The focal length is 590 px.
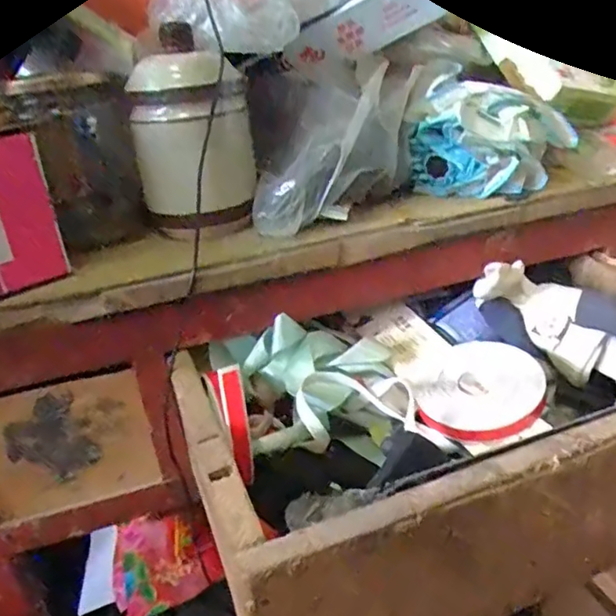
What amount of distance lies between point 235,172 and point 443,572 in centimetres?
32.8

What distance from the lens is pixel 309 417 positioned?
0.406 m

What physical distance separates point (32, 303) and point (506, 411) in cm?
33.2

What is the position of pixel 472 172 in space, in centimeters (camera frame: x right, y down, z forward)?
(14.1, -11.6, 50.0)

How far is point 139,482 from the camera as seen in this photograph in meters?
0.486

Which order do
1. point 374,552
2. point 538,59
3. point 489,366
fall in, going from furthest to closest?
1. point 538,59
2. point 489,366
3. point 374,552

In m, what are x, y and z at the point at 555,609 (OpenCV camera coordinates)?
(0.395, 0.482, 0.936)

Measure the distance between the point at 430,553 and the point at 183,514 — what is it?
0.410 meters

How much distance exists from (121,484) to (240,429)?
16.6 centimetres

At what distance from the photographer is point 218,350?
463 mm

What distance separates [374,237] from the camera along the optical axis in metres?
0.463

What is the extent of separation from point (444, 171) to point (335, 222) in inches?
4.85

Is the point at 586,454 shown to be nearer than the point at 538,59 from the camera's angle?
Yes

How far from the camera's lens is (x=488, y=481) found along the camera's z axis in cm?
30.7

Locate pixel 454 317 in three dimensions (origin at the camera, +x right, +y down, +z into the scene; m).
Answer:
(0.132, 0.009, 0.526)

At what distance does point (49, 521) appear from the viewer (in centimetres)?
47.2

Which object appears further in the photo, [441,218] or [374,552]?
[441,218]

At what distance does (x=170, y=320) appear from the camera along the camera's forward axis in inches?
17.10

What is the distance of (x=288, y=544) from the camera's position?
0.286 m

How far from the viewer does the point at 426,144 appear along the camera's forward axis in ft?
1.677

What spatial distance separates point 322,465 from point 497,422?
152 mm

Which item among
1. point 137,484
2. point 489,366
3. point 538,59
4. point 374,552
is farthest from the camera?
point 538,59
